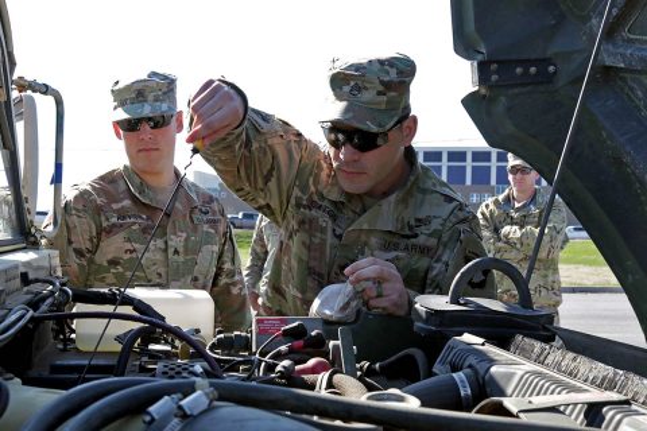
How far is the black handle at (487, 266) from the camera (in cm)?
221.9
